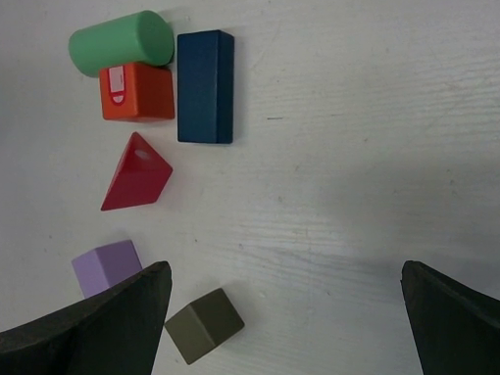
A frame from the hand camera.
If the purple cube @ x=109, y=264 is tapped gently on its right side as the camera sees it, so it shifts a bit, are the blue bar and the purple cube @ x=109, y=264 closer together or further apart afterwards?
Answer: further apart
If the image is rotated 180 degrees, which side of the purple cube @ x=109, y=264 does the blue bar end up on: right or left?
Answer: left
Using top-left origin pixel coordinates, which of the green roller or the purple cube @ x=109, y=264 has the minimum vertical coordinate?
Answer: the green roller
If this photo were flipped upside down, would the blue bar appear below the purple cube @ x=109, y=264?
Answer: yes
